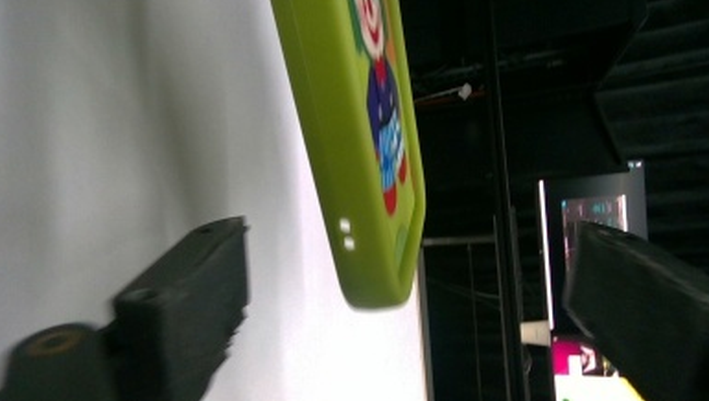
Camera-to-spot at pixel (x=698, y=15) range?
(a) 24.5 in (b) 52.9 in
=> b
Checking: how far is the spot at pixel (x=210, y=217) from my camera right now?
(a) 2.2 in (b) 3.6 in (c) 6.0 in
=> c
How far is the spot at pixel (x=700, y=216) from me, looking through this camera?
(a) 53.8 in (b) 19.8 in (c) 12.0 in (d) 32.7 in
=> a
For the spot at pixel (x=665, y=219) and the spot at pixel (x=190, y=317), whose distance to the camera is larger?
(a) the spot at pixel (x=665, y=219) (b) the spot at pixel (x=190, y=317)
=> a
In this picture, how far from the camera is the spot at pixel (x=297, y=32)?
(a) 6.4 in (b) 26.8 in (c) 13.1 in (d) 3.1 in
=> d
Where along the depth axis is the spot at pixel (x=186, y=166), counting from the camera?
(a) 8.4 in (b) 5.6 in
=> b
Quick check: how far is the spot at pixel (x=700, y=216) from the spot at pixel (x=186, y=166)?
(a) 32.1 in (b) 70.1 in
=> b
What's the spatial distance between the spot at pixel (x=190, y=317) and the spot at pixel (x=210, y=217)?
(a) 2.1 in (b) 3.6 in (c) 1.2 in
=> b
